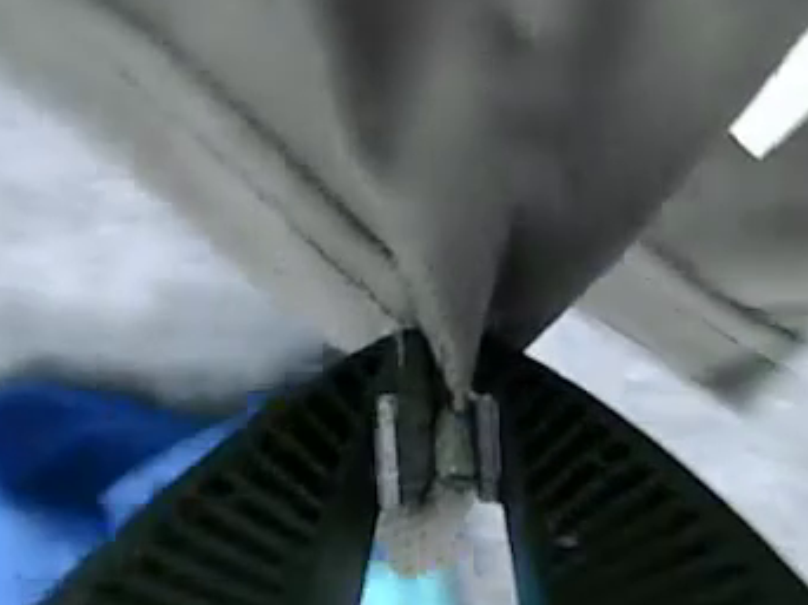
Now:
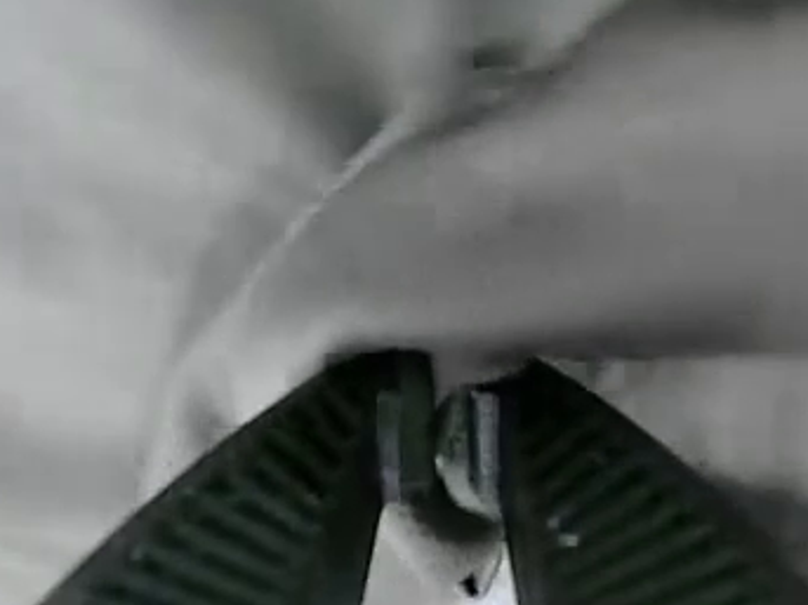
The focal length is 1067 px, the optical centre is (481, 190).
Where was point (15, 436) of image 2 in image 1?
out of view
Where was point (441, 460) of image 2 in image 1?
moved
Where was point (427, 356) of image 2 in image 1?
moved
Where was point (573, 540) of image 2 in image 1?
on the gripper
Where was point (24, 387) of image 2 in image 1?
out of view
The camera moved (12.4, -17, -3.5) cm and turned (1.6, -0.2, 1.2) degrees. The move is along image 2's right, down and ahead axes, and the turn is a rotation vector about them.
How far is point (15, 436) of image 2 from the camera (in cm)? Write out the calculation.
In image 1: out of view, so can't triangulate
Depth: about 15.6 cm
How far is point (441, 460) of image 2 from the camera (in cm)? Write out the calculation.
In image 1: it moved, so can't triangulate
Depth: about 13.0 cm
